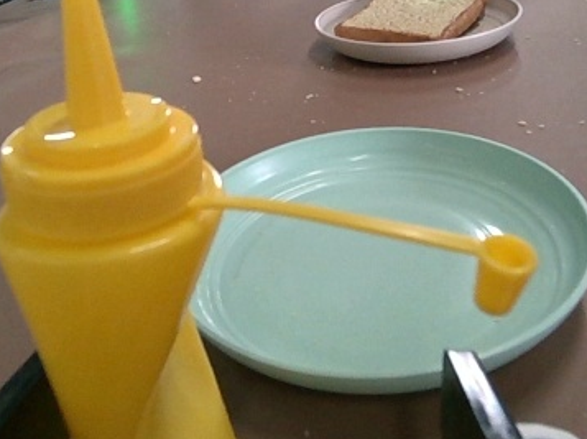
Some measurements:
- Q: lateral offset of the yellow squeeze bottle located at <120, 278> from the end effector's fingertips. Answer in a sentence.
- With respect to the gripper tips, the lateral displacement of the yellow squeeze bottle located at <120, 278> is 1.9 centimetres left.
